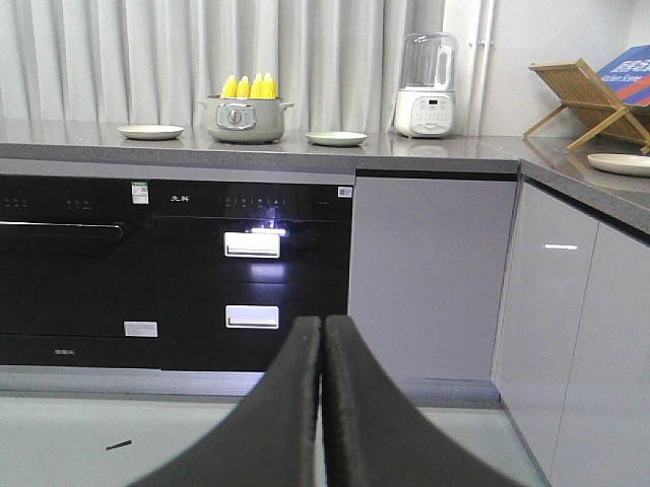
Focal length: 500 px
Question: Please verify whether the lens is less than 3m from point <248, 373>.
a: Yes
b: No
Answer: a

Question: For this image, determine the depth of point <77, 92>.
a: 1.99m
b: 1.13m
c: 3.49m
Answer: a

Question: distance camera point <158, 261>
a: 2.25m
b: 1.52m
Answer: b

